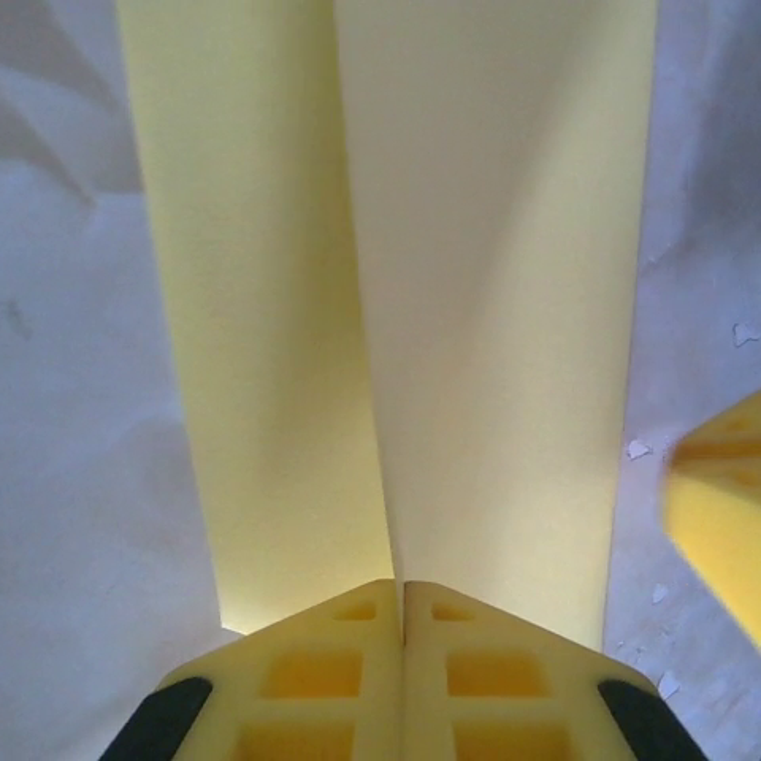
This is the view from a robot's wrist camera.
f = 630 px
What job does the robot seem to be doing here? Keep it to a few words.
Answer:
Folding or handling yellow paper
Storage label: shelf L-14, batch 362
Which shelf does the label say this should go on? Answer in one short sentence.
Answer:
It should go on shelf L-14.
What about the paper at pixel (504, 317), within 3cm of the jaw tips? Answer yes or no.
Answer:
no
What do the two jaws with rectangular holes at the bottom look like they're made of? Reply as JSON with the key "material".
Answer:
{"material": "plastic"}
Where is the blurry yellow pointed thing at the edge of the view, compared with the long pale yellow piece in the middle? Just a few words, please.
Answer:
To the right of it
